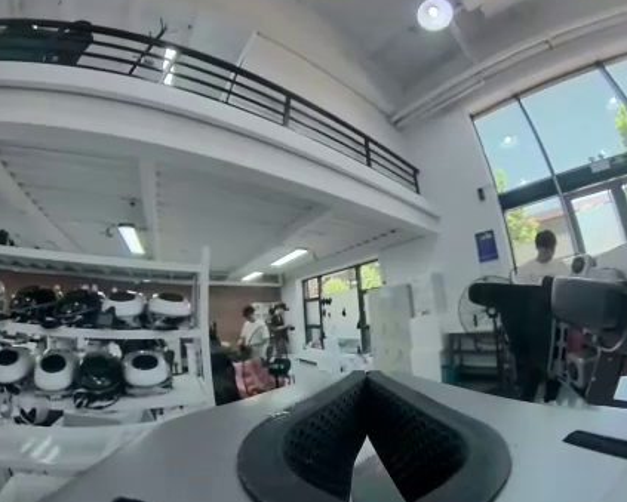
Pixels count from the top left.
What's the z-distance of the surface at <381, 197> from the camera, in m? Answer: 2.720
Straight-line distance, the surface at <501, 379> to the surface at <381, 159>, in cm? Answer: 364.9
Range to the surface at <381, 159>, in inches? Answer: 134.3
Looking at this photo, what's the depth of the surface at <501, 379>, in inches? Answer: 73.5
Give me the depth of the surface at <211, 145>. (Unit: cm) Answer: 165.2
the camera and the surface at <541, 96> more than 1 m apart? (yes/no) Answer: yes
